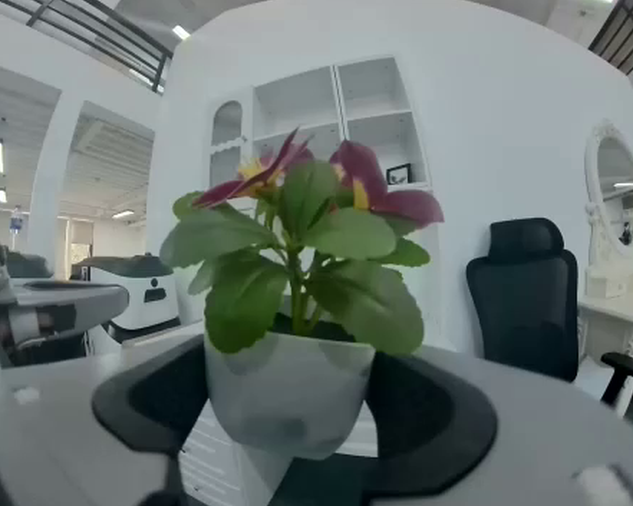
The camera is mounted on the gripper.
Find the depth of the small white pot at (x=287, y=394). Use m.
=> 0.070
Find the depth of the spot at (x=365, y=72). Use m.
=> 0.800
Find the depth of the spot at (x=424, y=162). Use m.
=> 0.699
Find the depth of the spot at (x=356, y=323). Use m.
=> 0.065
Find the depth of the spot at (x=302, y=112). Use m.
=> 1.035
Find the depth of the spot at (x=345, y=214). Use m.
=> 0.070
